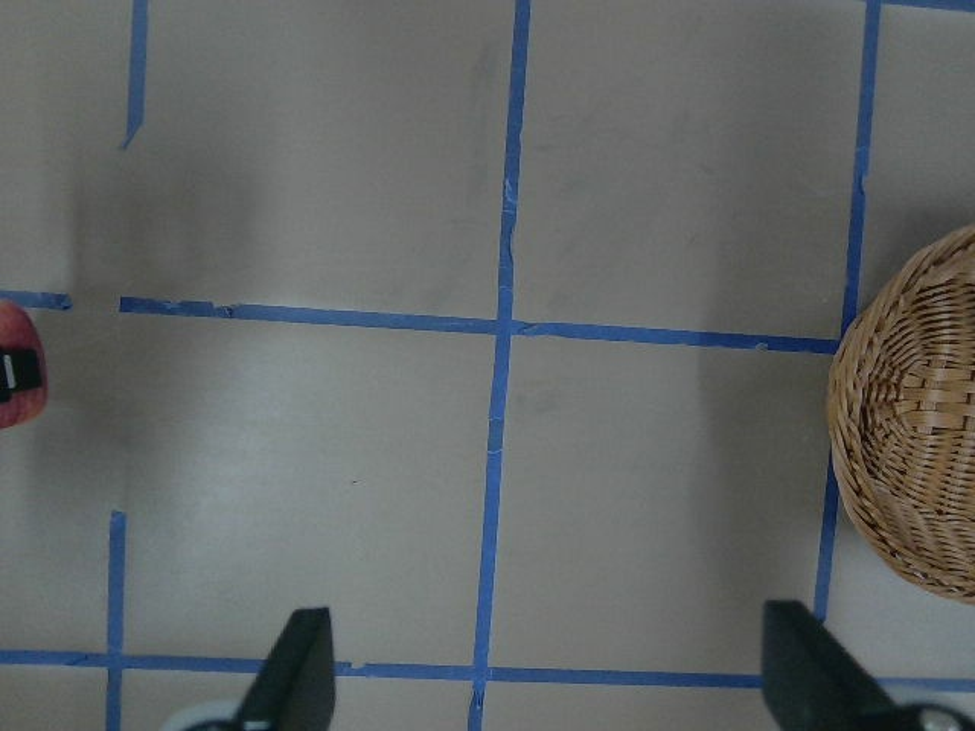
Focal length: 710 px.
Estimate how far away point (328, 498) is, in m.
0.474
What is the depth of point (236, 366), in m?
0.465
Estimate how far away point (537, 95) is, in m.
0.466
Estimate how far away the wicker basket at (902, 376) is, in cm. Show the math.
Actual size ≈ 18.6 cm
Edges: (901, 270), (901, 576)
Apparent size = 576 − 270 = 306 px
Distance from the camera = focal length × actual size ÷ apparent size = 710 × 18.6 ÷ 306 = 43.2 cm
